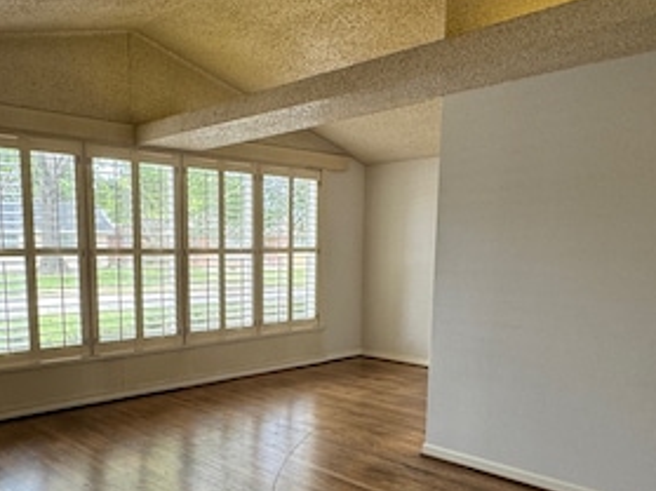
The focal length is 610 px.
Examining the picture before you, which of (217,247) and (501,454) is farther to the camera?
(217,247)

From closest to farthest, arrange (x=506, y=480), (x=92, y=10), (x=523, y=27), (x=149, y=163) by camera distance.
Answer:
(x=523, y=27)
(x=506, y=480)
(x=92, y=10)
(x=149, y=163)

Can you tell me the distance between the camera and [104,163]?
529cm

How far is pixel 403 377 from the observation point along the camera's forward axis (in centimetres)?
677

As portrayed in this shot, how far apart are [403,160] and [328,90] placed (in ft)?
12.7

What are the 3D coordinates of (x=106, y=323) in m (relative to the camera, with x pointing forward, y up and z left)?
(5.25, -0.71, 2.00)

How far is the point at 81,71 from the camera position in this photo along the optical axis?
5.16 meters

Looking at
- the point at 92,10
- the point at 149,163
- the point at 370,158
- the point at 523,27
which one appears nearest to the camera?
the point at 523,27

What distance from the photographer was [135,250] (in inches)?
215

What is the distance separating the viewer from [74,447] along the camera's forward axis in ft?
12.9

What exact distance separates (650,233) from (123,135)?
4.06 m

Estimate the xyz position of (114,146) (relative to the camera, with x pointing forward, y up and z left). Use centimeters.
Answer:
(532, 83, 189)

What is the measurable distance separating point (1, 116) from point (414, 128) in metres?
3.93

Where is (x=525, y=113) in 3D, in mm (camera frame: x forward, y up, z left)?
(3756, 698, -1074)

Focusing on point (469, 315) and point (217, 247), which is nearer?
point (469, 315)

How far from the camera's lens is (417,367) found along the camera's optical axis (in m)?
7.35

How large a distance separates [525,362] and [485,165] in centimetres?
120

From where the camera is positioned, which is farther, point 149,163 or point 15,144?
point 149,163

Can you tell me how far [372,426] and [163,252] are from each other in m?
2.53

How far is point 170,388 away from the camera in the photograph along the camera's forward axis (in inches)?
226

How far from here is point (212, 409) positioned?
512 centimetres

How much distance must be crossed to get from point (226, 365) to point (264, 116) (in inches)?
117

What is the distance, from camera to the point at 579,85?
3559mm
